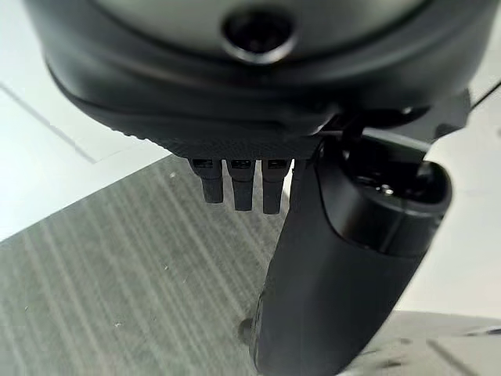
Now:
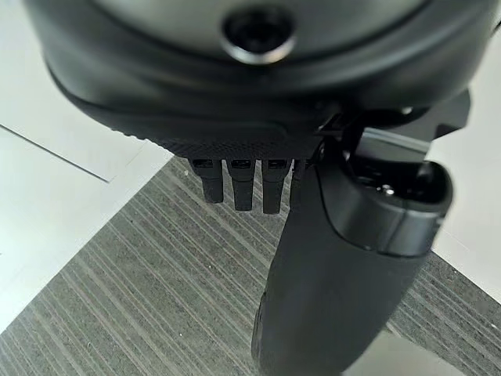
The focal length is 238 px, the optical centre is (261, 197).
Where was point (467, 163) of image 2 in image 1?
hidden
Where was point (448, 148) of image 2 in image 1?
hidden
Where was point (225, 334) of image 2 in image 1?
[160, 337]
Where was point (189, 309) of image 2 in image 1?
[132, 303]
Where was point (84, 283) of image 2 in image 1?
[41, 250]
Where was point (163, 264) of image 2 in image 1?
[122, 253]
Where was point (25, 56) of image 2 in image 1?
hidden
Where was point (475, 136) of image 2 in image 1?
hidden
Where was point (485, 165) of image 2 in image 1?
hidden
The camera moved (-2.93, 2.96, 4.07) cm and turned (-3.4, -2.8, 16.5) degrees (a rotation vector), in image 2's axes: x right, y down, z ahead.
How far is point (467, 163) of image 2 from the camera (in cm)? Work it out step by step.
In image 1: hidden, so can't triangulate
Estimated depth ≈ 29.2 cm
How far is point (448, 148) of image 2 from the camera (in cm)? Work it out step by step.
In image 1: hidden, so can't triangulate
Estimated depth ≈ 29.6 cm
